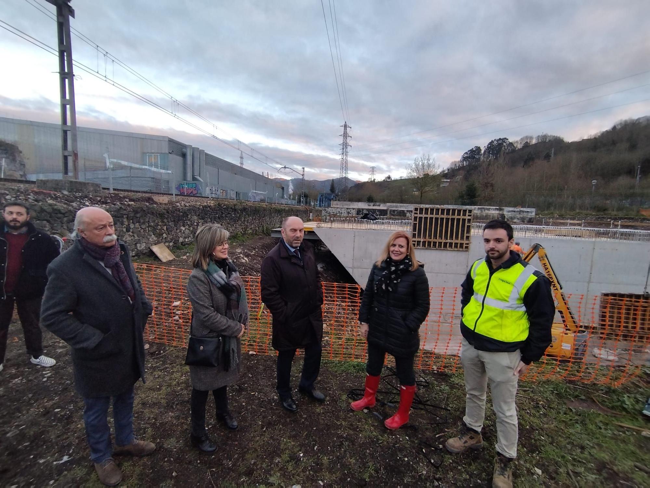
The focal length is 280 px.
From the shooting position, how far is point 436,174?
31266mm

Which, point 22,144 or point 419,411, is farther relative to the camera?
point 22,144

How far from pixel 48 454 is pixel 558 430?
4154mm

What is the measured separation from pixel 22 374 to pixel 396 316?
13.1 ft

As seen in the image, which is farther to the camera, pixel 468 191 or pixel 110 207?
pixel 468 191

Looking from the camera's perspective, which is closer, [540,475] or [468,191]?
[540,475]

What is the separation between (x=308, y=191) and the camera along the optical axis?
62.1m

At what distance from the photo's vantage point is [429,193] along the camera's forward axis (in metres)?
33.2

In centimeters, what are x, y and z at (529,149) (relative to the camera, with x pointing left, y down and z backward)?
(-4606, -2136, -6356)

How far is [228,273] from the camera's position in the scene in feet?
7.06

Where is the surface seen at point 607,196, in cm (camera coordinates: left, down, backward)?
(-3176, -531, -3164)

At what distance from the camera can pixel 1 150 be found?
2253cm

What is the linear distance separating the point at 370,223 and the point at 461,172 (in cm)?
5581

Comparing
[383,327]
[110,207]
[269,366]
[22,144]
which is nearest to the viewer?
[383,327]

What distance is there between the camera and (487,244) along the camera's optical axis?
2018mm

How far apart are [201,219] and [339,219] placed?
7.43 metres

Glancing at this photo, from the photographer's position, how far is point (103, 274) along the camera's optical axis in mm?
1741

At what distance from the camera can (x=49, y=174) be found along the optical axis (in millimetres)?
22312

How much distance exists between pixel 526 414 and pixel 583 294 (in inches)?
586

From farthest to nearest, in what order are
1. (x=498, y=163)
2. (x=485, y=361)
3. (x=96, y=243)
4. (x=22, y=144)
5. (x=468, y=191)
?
(x=498, y=163) > (x=468, y=191) > (x=22, y=144) > (x=485, y=361) > (x=96, y=243)

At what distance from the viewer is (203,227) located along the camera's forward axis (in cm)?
200

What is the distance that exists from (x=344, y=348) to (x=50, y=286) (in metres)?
3.25

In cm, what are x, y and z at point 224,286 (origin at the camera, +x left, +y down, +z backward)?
(72, 30, -202)
